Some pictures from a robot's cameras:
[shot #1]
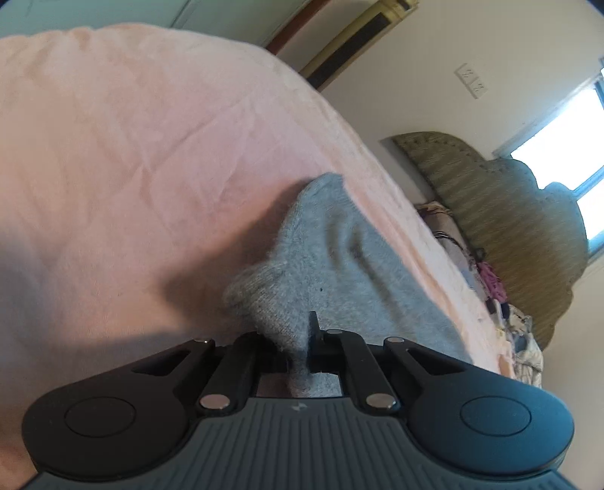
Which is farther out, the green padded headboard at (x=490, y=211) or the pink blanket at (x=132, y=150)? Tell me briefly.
The green padded headboard lies farther out.
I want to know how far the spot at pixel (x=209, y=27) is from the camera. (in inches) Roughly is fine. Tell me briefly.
About 27 inches.
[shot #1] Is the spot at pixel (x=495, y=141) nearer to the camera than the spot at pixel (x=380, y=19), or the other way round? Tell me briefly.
Pretty sure it's the spot at pixel (x=380, y=19).
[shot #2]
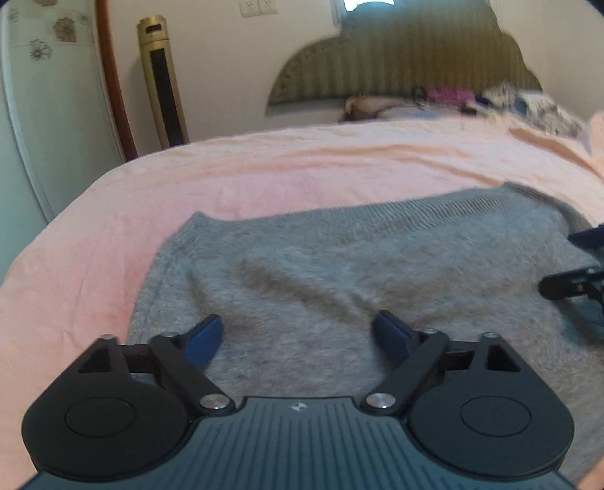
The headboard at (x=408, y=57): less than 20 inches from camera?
no
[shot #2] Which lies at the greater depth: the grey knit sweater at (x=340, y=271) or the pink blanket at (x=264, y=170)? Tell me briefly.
That would be the pink blanket.
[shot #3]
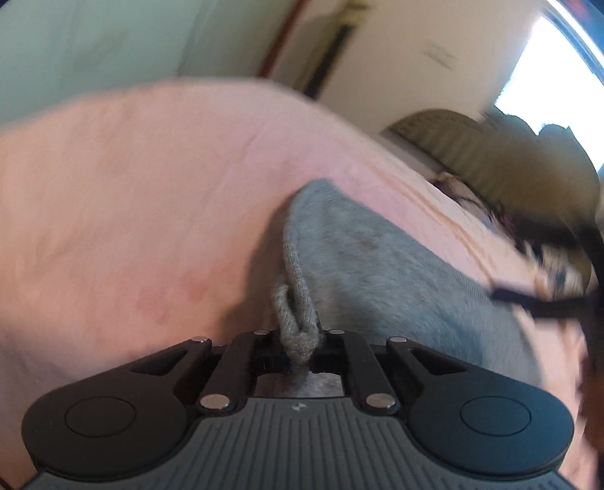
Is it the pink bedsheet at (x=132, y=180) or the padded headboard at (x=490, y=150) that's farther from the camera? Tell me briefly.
the padded headboard
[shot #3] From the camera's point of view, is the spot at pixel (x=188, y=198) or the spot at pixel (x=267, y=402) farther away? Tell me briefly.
The spot at pixel (x=188, y=198), by depth.
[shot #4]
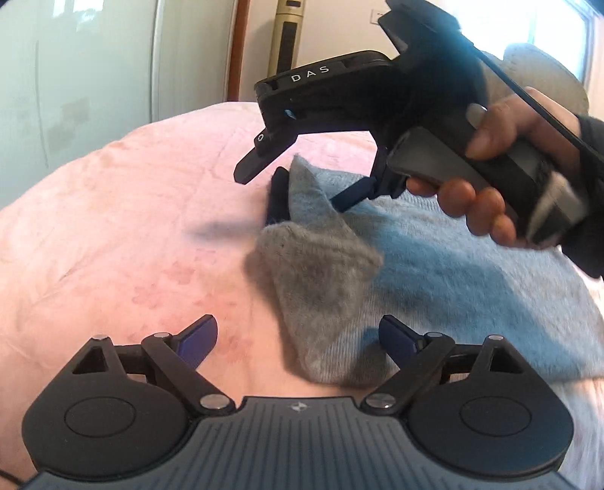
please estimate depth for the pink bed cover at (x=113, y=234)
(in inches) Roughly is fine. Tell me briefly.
8 inches, roughly.
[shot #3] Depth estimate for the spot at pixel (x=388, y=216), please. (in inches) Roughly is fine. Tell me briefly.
The camera is 15 inches from the spot at pixel (x=388, y=216).
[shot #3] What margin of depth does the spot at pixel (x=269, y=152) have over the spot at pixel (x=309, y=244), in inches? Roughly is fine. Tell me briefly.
5 inches behind.
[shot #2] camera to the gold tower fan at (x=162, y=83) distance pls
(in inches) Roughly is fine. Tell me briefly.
The gold tower fan at (x=162, y=83) sits about 36 inches away.
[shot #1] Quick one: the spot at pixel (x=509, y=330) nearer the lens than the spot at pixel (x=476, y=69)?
no
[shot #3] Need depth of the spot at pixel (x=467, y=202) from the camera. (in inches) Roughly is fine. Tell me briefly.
It's 42 inches away.
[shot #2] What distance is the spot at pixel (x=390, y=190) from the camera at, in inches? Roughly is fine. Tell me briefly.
12 inches.
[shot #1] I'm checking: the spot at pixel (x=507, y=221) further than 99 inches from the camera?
no
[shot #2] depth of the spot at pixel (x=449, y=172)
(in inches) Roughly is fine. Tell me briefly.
Somewhere near 13 inches.
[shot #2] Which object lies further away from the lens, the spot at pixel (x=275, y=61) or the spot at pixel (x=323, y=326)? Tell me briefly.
Farther: the spot at pixel (x=275, y=61)
